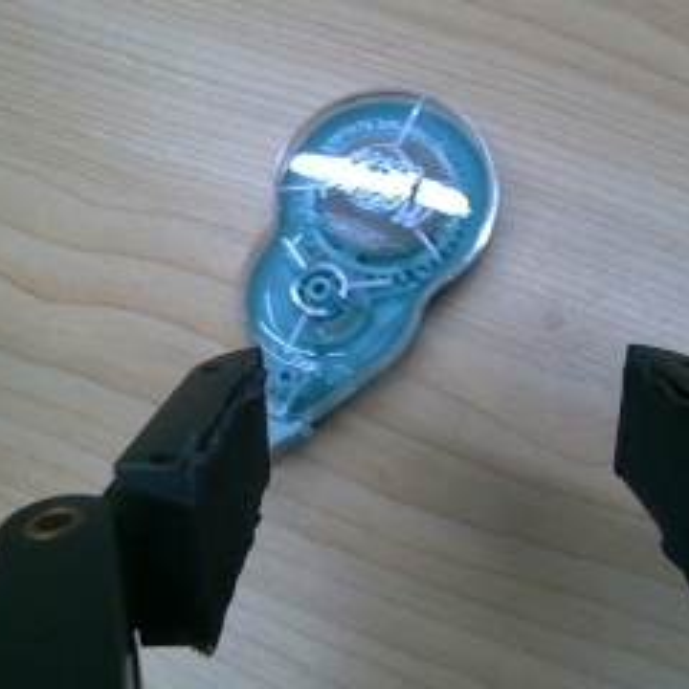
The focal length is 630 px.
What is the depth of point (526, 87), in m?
0.159
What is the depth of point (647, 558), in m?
0.128
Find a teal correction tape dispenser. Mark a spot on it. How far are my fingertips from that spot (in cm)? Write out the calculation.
Where the fingertips would meet: pixel (438, 392), depth ≈ 11.2 cm
Teal correction tape dispenser: pixel (388, 190), depth ≈ 14.0 cm
Ahead = object depth - fingertip depth = 14.0 - 11.2 = 2.8 cm
Right of the fingertips ≈ -0.9 cm
Down from the fingertips ≈ -4.3 cm
Distance = √(ahead² + right² + down²) = √(2.8² + (-0.9)² + (-4.3)²) = 5.2 cm
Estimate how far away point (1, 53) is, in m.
0.175
